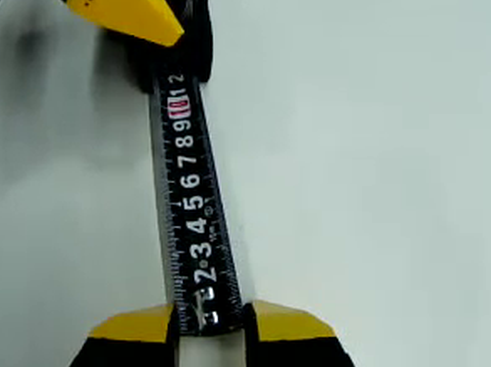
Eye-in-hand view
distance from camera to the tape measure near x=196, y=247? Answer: Approximately 12.7 cm
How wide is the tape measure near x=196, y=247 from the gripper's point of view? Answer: Approximately 2.3 cm
